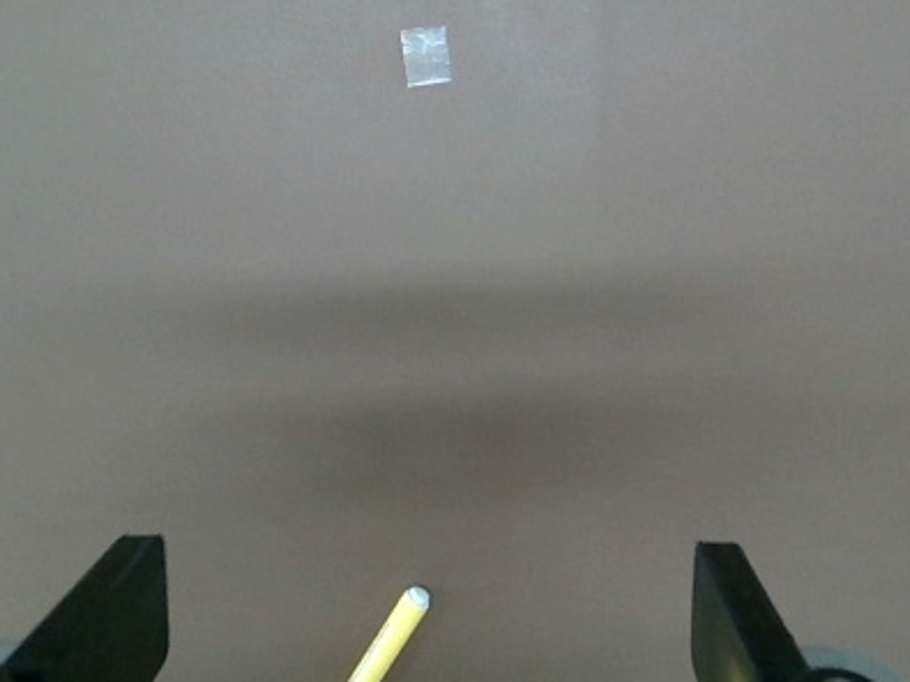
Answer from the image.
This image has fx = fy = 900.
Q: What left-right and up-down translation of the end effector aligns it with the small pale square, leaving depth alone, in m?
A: left 0.023, up 0.121
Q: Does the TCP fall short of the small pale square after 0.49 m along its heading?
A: No.
